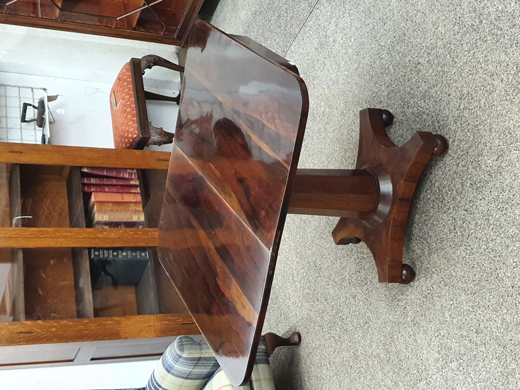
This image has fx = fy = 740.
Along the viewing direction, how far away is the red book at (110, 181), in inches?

120.9 inches

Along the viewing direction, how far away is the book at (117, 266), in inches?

113.9 inches

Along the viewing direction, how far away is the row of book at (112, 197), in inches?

119.4 inches

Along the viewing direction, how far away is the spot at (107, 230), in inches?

115.5 inches

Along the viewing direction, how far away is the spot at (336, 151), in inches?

99.3 inches

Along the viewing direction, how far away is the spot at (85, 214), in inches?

116.2 inches

